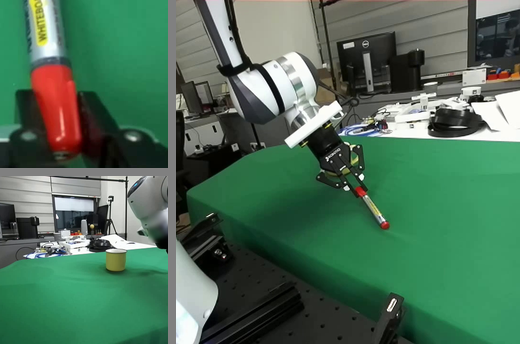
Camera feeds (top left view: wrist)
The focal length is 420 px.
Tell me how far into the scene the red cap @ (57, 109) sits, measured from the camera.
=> 16.7 cm.
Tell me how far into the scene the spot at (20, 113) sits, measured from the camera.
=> 15.0 cm.
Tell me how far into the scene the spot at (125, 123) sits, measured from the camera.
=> 20.6 cm.
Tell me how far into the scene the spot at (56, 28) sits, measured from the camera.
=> 18.8 cm.
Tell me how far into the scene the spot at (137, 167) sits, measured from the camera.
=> 11.3 cm.
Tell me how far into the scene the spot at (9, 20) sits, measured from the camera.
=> 22.6 cm.
